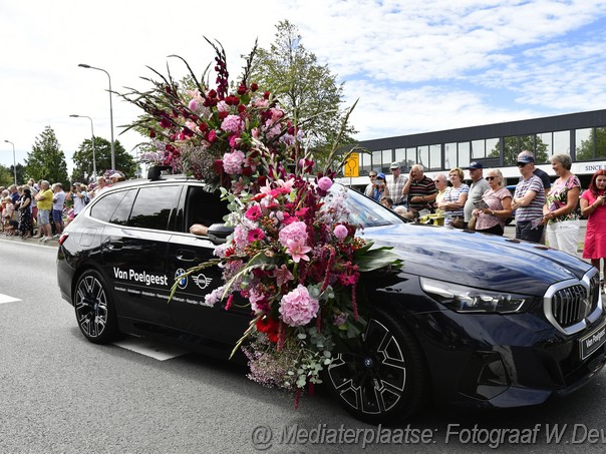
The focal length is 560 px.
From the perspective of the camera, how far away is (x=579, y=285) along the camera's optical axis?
11.0ft

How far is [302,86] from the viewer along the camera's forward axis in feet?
89.3

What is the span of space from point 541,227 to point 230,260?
17.4 feet

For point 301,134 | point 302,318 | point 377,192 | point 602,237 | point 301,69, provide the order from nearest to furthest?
point 302,318, point 301,134, point 602,237, point 377,192, point 301,69

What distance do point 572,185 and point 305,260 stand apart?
514cm

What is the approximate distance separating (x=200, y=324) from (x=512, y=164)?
4540cm

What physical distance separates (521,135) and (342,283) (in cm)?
4536

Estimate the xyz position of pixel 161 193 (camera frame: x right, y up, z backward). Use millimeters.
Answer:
(-1253, 293, -4955)

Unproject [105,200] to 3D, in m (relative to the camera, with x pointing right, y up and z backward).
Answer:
(-1.99, 0.26, -5.69)

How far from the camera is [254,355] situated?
3.30m

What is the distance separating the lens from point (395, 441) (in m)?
3.15

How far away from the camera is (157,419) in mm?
3596

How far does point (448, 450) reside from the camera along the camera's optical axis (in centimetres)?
303

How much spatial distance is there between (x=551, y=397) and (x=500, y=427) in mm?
416

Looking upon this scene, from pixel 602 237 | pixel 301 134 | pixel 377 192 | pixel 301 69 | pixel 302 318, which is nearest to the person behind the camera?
pixel 302 318

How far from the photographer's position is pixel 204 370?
4.55 metres

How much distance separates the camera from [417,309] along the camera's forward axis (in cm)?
311

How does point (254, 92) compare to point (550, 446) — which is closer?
point (550, 446)

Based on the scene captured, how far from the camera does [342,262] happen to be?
3.11 m

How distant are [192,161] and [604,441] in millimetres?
3071

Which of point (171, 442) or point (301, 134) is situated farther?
point (301, 134)

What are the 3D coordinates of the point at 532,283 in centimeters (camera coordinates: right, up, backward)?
(128, -31, -310)
